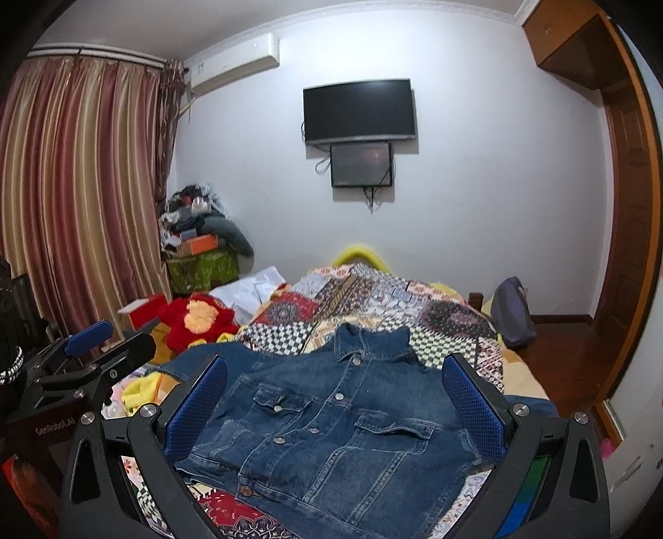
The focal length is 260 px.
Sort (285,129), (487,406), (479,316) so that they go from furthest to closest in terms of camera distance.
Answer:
(285,129) > (479,316) > (487,406)

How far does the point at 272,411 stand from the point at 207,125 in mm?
2315

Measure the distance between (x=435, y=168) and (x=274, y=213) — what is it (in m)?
1.223

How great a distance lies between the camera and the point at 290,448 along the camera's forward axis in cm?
27.9

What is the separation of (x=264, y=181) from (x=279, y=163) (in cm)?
18.5

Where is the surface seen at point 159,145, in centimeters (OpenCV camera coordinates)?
(-154.6, -118.5, 163.2)

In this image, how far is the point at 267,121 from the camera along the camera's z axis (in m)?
1.639

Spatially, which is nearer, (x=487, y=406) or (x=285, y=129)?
(x=487, y=406)

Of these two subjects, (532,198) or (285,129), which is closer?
(532,198)

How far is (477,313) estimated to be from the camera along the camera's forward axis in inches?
32.18

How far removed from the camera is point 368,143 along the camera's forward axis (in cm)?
148.0

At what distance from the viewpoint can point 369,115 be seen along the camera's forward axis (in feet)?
4.633

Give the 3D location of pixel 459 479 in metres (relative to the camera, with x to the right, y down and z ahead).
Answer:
(0.167, 0.265, 0.230)

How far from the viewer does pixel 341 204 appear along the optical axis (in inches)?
68.19

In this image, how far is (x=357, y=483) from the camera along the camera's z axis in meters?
0.227

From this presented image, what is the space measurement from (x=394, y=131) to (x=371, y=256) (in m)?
0.878

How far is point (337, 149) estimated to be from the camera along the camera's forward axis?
1.538m
